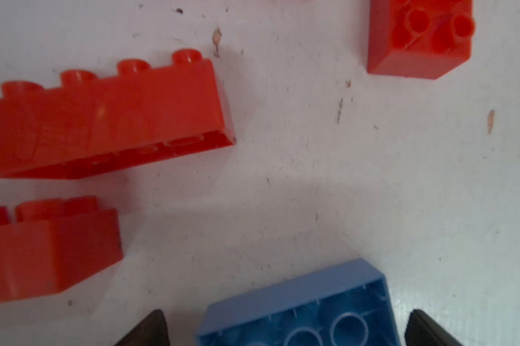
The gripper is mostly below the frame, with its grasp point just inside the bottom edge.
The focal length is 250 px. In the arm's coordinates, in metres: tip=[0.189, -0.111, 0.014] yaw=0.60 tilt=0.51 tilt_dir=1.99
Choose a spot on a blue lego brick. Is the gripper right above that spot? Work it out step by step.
Blue lego brick: at (293, 342)
Spot straight below the gripper: (284, 328)
Gap right in the picture ~ 0.002 m
Gap up in the picture ~ -0.002 m
Picture right, in the arm's axes = (cos(yaw), sin(yaw)) = (cos(0.60), sin(0.60)) = (0.825, 0.565)
Picture up, in the arm's axes = (-sin(yaw), cos(yaw)) = (-0.565, 0.825)
Move = gap right * picture right + gap up * picture up = 0.002 * (0.825, 0.565) + (-0.002) * (-0.565, 0.825) = (0.003, -0.001) m
Target = tip + move = (0.189, -0.111) + (0.003, -0.001) = (0.192, -0.112) m
Length of the move = sqrt(0.003**2 + (-0.001)**2) = 0.003 m
Lined up (within 0.02 m)? 0.003 < 0.02, so yes
